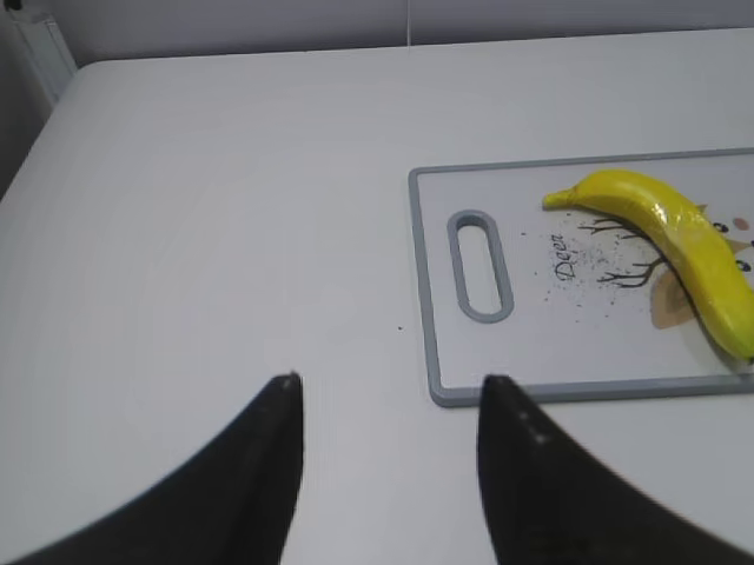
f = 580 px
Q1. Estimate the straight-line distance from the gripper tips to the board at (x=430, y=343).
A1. ~28.8 centimeters

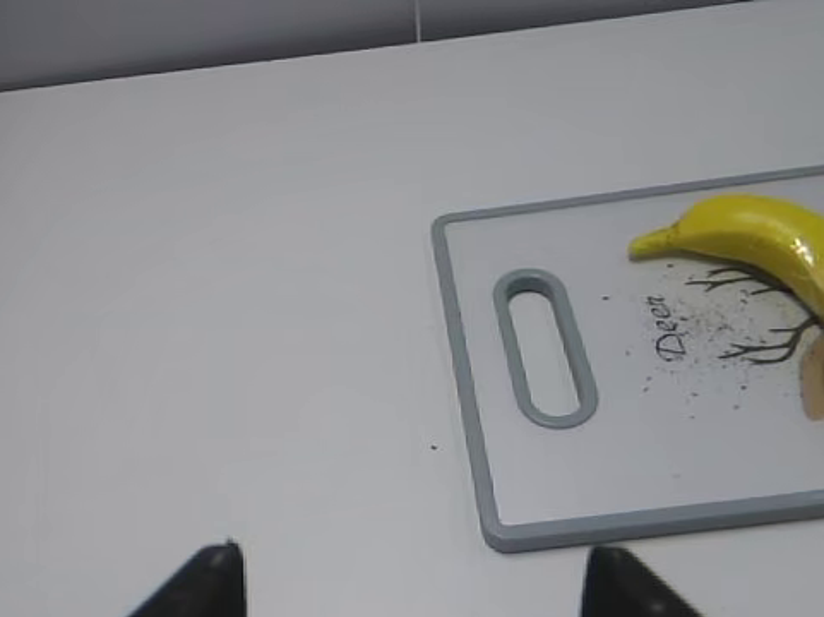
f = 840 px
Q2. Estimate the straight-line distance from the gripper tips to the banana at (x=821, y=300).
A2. ~37.3 centimeters

